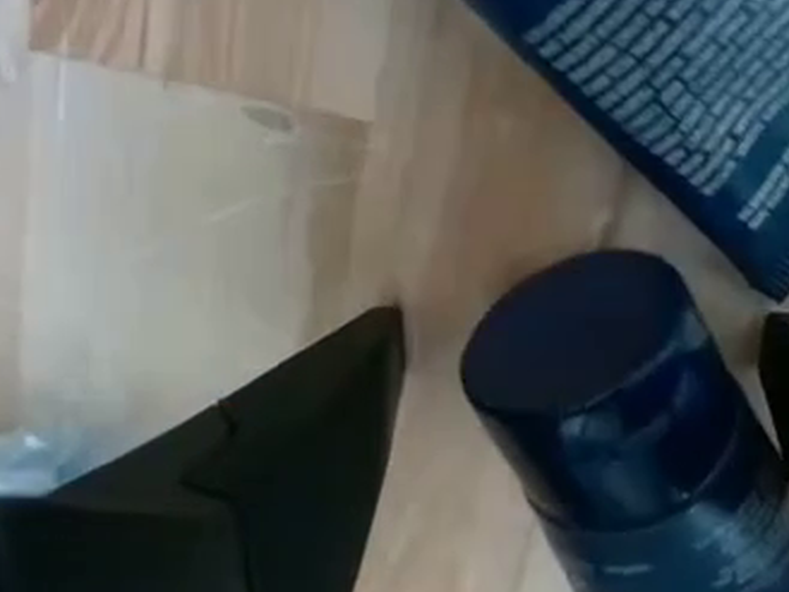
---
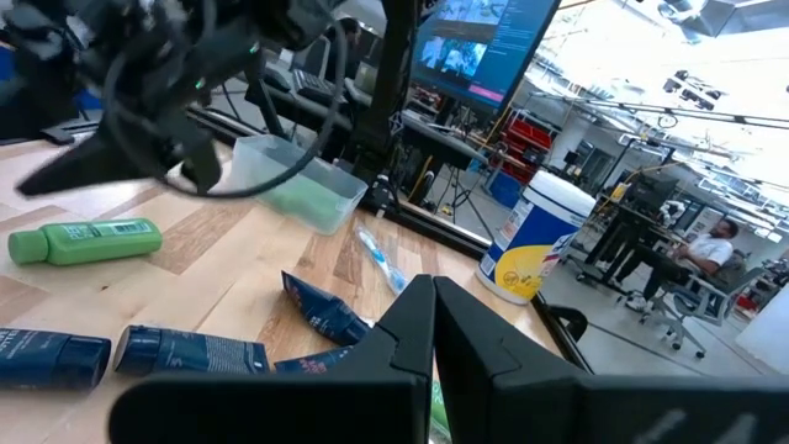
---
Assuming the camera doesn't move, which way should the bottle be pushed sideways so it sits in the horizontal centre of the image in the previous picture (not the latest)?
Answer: left
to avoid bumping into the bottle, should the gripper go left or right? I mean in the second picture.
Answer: right
